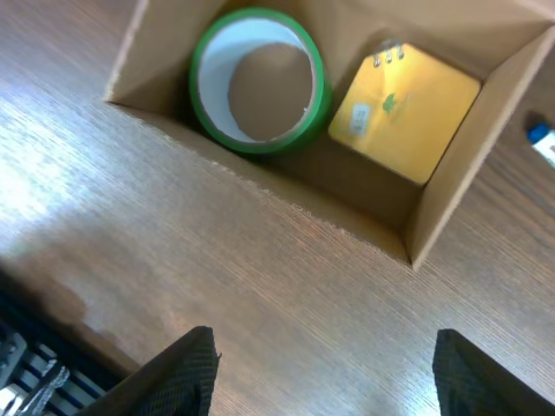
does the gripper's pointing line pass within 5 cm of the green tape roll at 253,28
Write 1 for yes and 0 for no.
0
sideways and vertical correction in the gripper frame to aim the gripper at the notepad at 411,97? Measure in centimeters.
In gripper coordinates, pointing the fingers straight at the notepad at 411,97 calls for a shift of 5.7 cm right and 3.2 cm up.
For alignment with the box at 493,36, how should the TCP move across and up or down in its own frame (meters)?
Aligning the claw with the box at 493,36 in the gripper's own frame takes 0.091 m right and 0.072 m up.
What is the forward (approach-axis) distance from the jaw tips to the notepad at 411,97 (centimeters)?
The approach depth from the fingertips to the notepad at 411,97 is about 19.6 cm.
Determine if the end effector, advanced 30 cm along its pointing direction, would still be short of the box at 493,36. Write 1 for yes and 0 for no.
0
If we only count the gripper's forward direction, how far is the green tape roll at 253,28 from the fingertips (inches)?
In the gripper's forward direction, the gap from the tips to the green tape roll at 253,28 measures 8.2 in.
